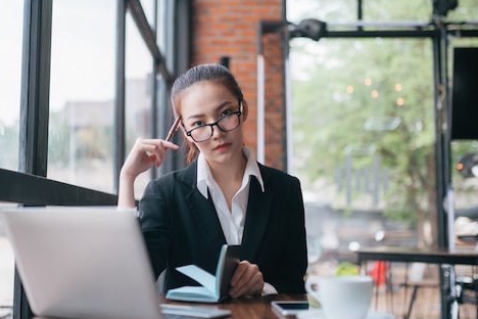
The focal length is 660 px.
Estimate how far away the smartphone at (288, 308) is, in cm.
122.3
